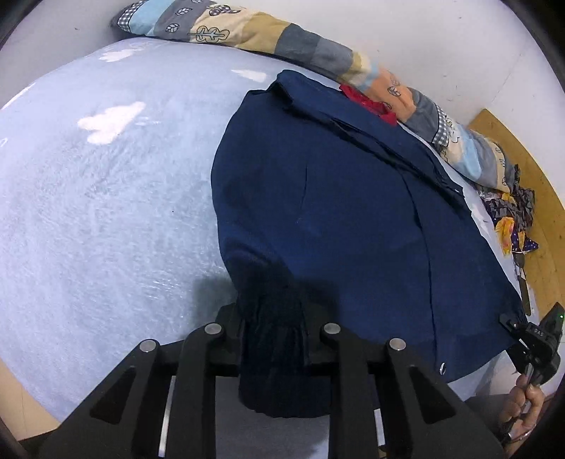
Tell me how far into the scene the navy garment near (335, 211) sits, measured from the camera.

About 18.1cm.

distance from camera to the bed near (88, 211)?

About 12.5cm.

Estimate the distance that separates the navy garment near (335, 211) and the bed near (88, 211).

About 20.6cm.

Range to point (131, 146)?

About 17.1cm.

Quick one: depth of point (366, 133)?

About 27.4cm.

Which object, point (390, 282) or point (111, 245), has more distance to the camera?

Point (390, 282).

